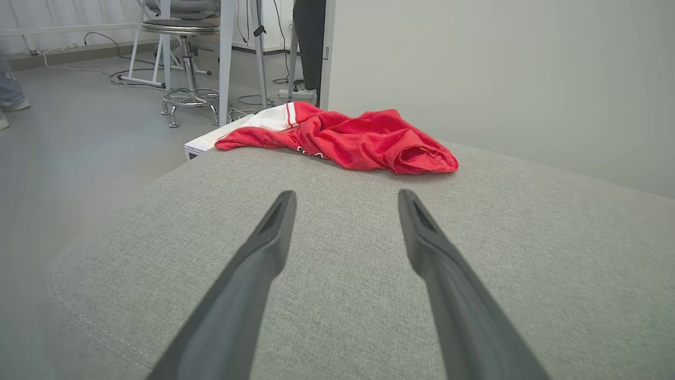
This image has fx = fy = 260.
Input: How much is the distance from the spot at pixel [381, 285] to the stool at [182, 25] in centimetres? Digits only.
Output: 137.1
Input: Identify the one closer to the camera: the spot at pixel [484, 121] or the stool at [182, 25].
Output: spot at pixel [484, 121]
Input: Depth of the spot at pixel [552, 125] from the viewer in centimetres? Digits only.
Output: 61.4
